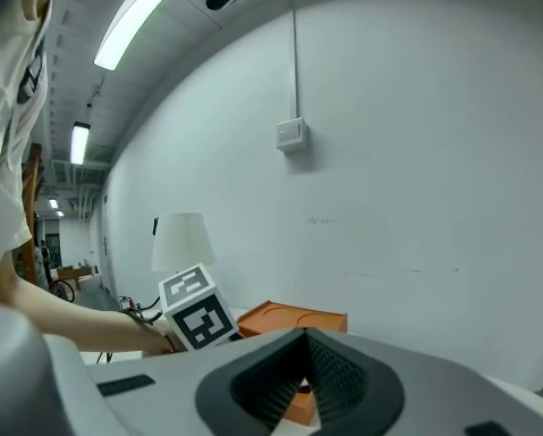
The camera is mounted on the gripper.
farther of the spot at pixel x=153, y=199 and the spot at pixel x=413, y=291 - The spot at pixel x=153, y=199
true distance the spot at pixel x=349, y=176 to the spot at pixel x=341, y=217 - 112 millimetres
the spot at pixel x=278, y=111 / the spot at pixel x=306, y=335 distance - 644 millimetres
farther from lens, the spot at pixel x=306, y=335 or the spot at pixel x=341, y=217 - The spot at pixel x=341, y=217
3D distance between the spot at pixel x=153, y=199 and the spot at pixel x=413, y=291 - 1410 millimetres
